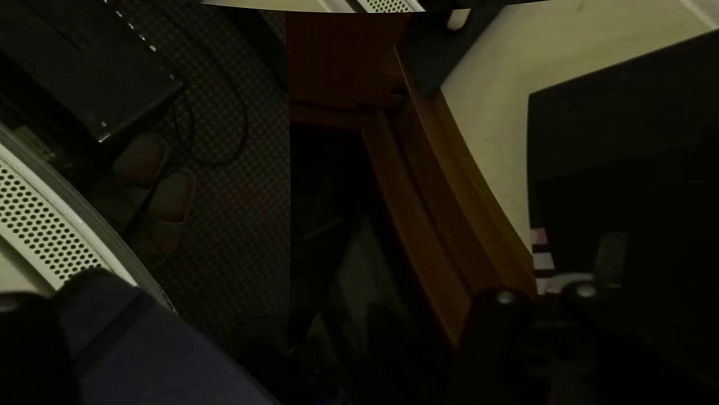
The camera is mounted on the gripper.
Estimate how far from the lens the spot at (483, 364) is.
About 8.7 cm
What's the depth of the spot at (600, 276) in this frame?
About 12.7 cm
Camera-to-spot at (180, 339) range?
About 9.2 cm
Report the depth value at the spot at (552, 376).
About 8.4 cm
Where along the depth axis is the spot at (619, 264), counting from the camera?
About 12.9 cm
